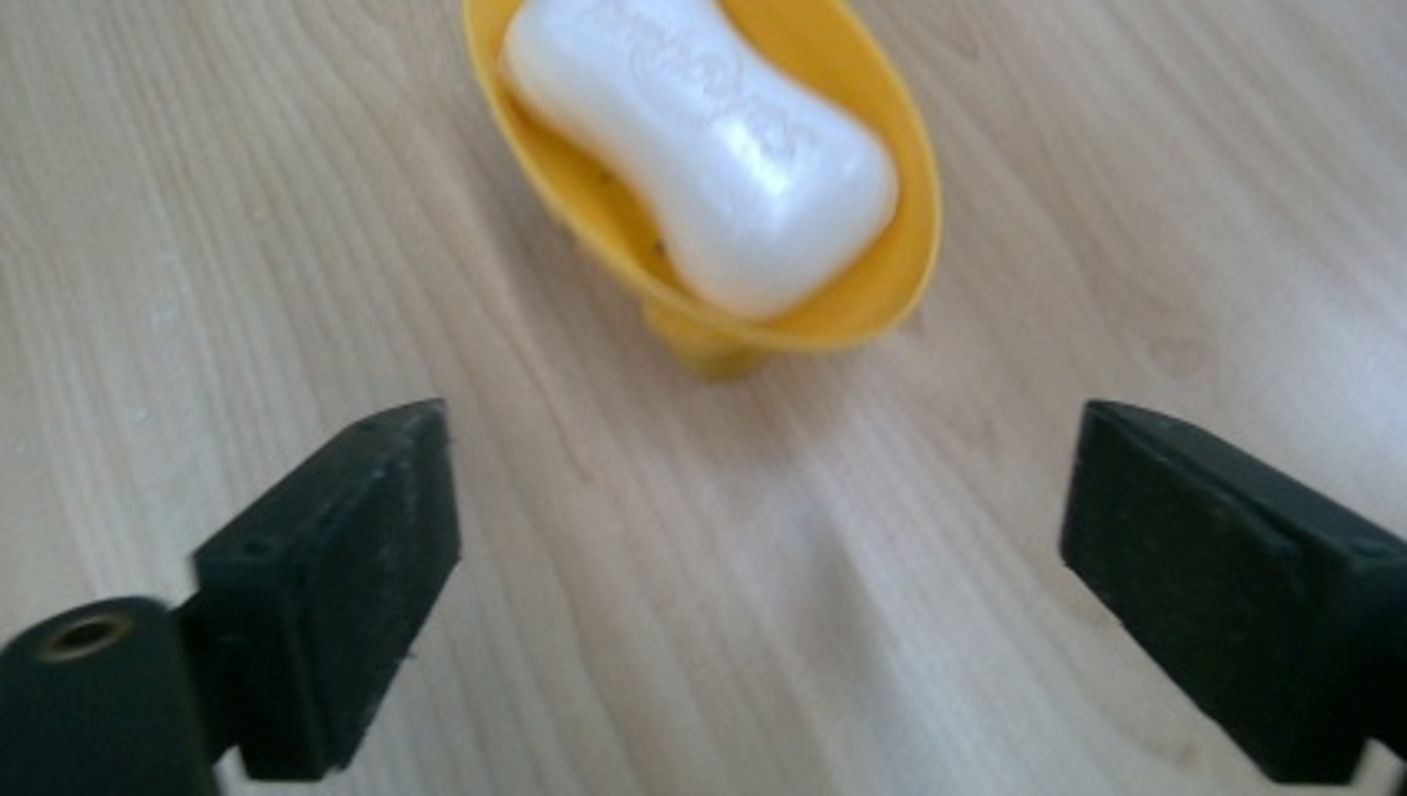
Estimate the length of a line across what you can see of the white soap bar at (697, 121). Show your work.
True span ≈ 3.8 cm
Endpoints: (631, 188), (762, 57)
Span in the image = √((762 − 631)² + (188 − 57)²) = 185 px
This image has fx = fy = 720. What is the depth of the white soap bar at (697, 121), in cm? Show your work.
Depth = focal length × true span ÷ span in the image = 720 × 3.8 ÷ 185 = 14.8 cm
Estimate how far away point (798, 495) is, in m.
0.178
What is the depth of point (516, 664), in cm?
16.6
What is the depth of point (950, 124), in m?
0.209
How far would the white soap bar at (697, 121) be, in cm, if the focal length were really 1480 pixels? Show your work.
Depth = focal length × true span ÷ span in the image = 1480 × 3.8 ÷ 185 = 30.4 cm
